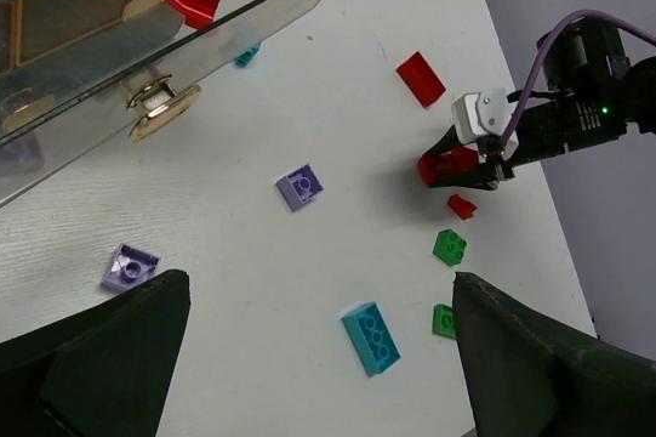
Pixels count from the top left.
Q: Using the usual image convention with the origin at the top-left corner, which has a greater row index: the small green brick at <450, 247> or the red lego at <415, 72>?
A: the small green brick
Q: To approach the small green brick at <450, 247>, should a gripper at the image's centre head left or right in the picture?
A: right
